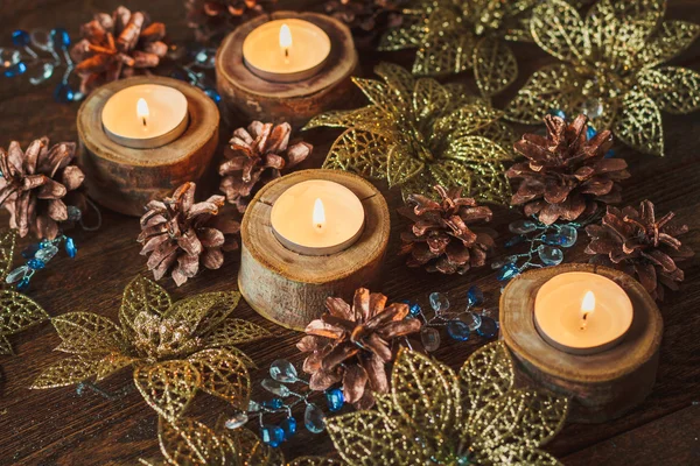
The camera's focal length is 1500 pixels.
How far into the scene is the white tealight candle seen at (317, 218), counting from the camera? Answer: 60.5 centimeters.
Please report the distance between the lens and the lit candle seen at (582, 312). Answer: 57.8 centimeters.
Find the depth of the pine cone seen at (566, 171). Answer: 62.9 centimeters.
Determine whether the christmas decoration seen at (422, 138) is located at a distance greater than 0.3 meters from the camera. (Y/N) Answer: Y.
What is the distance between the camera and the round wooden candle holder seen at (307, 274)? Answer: 59.1 centimeters.
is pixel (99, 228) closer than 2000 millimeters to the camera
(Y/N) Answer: Y.
